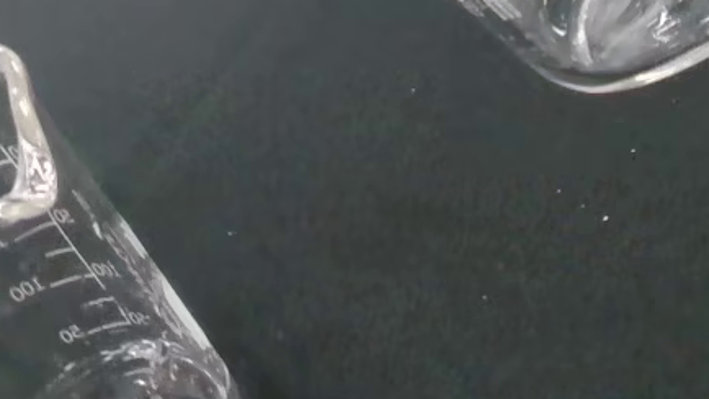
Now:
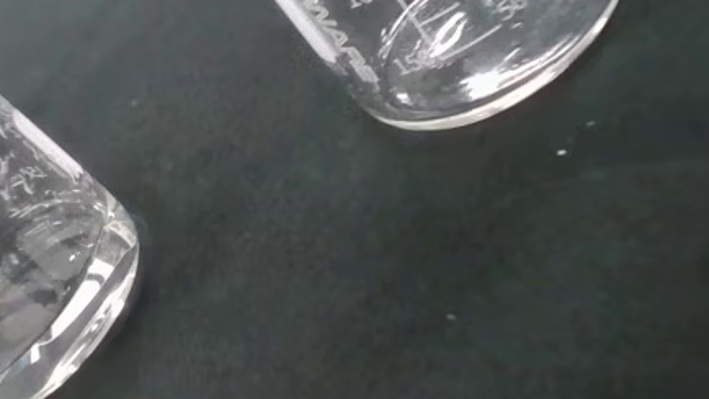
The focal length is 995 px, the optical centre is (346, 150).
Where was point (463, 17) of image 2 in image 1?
moved
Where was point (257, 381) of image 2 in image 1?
out of view
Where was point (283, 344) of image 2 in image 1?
out of view
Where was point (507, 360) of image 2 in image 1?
out of view
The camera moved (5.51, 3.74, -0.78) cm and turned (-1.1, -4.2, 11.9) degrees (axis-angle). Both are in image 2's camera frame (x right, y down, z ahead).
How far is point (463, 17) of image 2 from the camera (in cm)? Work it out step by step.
Match in image 1: it moved, so can't triangulate
Depth by eye ≈ 18.6 cm
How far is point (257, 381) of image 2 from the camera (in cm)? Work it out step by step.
Match in image 1: out of view, so can't triangulate
Depth by eye ≈ 18.1 cm
